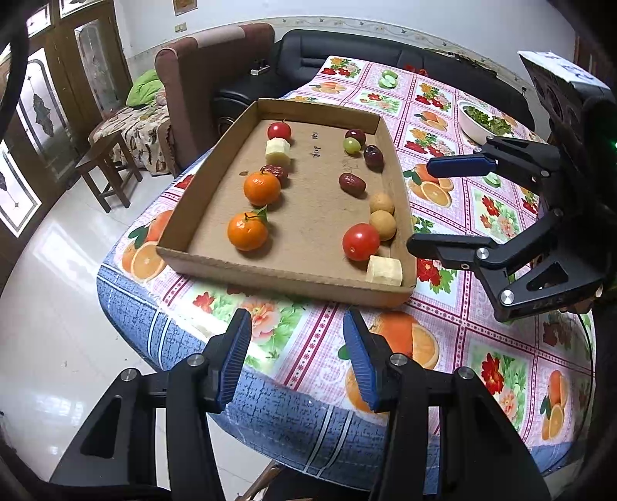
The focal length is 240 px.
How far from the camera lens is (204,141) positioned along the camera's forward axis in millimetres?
1298

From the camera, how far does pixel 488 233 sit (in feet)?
0.76

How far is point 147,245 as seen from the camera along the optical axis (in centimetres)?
21.4

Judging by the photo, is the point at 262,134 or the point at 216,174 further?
the point at 262,134

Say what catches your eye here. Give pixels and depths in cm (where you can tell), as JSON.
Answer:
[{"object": "floral tablecloth", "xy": [491, 366]}, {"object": "shallow cardboard tray", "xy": [270, 272], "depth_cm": 15.9}]

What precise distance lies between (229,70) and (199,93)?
277 mm

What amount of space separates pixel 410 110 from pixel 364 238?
0.42 m

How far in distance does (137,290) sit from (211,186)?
0.14m

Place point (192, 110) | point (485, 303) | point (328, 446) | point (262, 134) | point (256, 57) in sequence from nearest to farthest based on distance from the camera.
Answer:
point (328, 446), point (485, 303), point (262, 134), point (192, 110), point (256, 57)

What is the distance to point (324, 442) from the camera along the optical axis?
12.6cm

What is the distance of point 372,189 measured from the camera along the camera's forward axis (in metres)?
0.26

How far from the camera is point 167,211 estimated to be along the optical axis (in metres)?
0.24

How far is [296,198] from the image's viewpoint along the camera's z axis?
0.24 metres

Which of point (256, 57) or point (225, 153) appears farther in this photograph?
point (256, 57)

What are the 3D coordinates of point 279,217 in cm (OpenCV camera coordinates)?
(-1.7, -3.5, 23.1)

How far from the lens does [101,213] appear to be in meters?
1.36

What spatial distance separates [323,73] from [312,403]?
2.153ft

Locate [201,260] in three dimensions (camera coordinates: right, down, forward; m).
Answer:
(-0.069, 0.006, 0.164)
